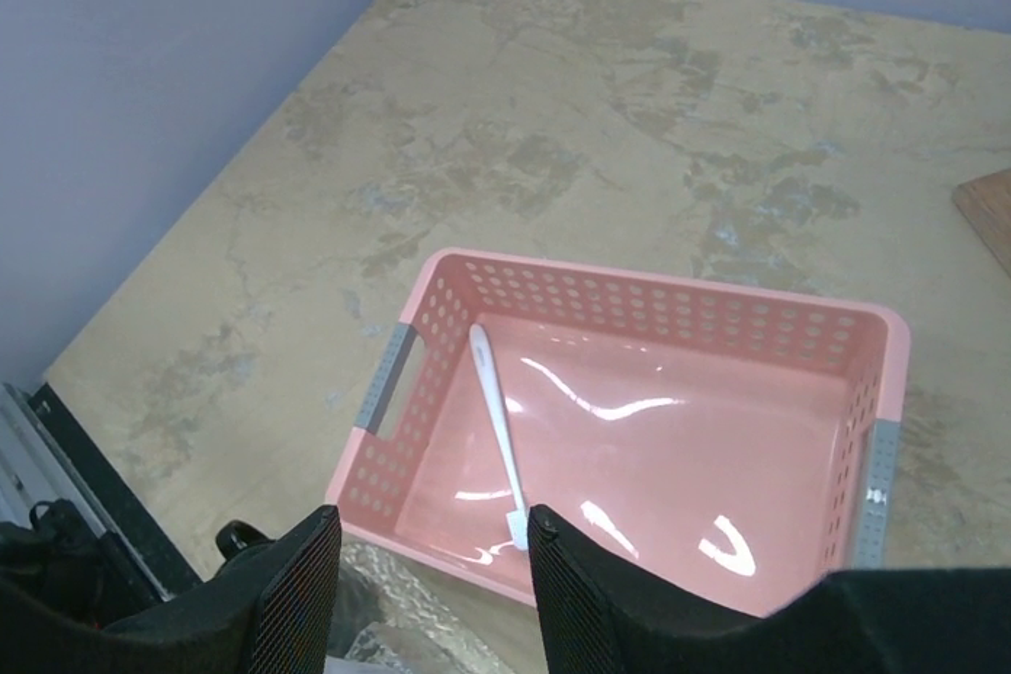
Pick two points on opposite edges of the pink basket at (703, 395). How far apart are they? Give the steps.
Physical size ~ 29.7 cm
Edges: (362, 409), (890, 479)
Size in pixels = sqrt((890 - 362)**2 + (479 - 409)**2) = 533 px
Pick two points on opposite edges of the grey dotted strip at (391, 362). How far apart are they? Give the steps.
Physical size ~ 7.8 cm
Edges: (365, 428), (408, 323)
Size in pixels = sqrt((408 - 365)**2 + (428 - 323)**2) = 113 px
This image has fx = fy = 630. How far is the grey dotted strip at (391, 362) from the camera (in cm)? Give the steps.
Distance from the camera = focal length * physical size / size in pixels = 630 * 7.8 / 113 = 43.5 cm
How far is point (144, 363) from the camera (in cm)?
64.4
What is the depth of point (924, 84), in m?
0.471
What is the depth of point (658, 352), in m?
0.453
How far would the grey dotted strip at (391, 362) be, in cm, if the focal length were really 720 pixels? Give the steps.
Distance from the camera = focal length * physical size / size in pixels = 720 * 7.8 / 113 = 49.7 cm
